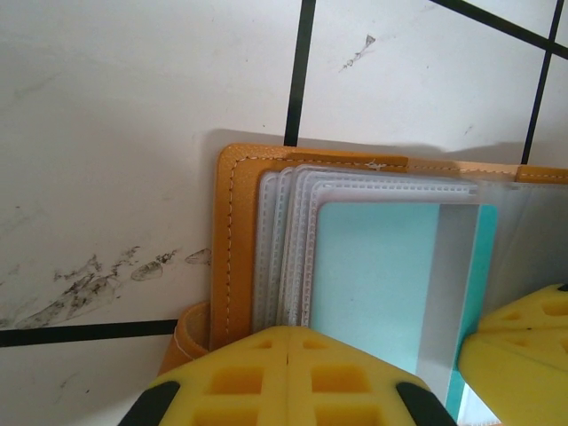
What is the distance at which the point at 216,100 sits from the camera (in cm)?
8.4

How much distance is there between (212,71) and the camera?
8.2cm

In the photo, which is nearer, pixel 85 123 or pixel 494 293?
pixel 85 123

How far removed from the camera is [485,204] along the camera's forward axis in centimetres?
10.4

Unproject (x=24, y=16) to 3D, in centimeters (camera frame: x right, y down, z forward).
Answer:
(-4.9, -3.8, 6.7)

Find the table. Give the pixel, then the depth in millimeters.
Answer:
(116, 133), 76 millimeters

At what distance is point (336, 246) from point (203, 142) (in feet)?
0.139

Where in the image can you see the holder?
(232, 249)

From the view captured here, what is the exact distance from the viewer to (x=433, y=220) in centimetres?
10.0

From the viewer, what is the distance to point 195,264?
89 mm

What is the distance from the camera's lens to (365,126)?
0.102 m

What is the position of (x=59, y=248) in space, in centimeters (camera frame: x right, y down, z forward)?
(-4.8, 0.7, 7.6)

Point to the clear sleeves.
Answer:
(284,249)

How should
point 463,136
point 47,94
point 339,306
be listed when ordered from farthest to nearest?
point 463,136 → point 339,306 → point 47,94

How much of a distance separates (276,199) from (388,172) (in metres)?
0.036

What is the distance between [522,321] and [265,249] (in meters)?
0.080

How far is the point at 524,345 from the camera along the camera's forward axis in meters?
0.093

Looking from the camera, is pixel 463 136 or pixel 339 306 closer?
pixel 339 306

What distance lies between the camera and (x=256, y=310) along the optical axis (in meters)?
0.090

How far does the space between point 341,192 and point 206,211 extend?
0.112 ft
